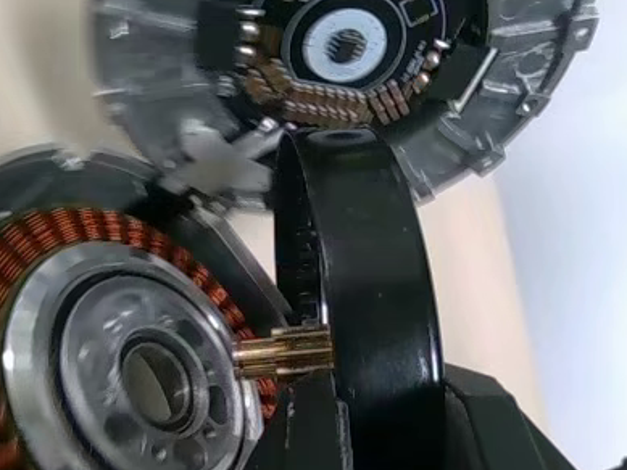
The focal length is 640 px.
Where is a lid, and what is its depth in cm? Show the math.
Location: (432, 36)
Opposite edges: (97, 65), (566, 65)
Span in pixels = 566 - 97 = 469 px
Actual span ≈ 9.5 cm
Depth = focal length · actual span / span in pixels = 640 · 9.5 / 469 = 13.0 cm
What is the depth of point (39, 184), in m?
0.119
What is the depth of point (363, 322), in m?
0.084
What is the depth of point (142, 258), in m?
0.132
